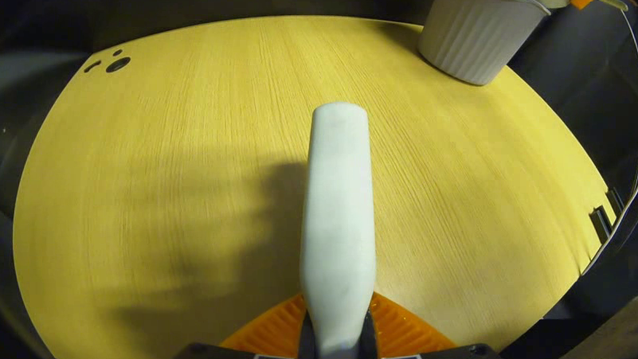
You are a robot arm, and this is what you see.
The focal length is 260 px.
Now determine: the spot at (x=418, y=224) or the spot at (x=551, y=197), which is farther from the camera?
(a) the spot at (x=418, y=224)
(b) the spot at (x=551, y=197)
(b) the spot at (x=551, y=197)
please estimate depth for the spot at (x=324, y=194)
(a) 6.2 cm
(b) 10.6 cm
(b) 10.6 cm
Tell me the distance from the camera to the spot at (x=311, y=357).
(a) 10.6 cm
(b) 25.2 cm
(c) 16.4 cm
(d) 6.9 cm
(d) 6.9 cm
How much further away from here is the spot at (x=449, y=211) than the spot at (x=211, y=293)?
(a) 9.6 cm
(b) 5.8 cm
(b) 5.8 cm
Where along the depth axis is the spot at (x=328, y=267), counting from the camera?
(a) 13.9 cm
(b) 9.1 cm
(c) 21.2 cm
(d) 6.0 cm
(b) 9.1 cm
